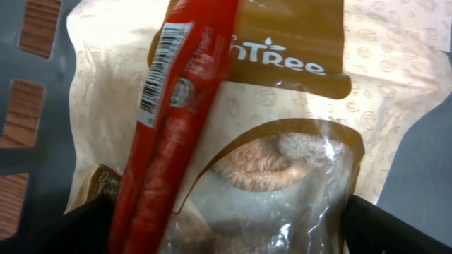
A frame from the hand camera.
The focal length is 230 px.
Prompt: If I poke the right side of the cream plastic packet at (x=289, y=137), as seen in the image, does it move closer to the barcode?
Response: yes

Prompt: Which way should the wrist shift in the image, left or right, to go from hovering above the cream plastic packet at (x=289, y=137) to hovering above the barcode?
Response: left

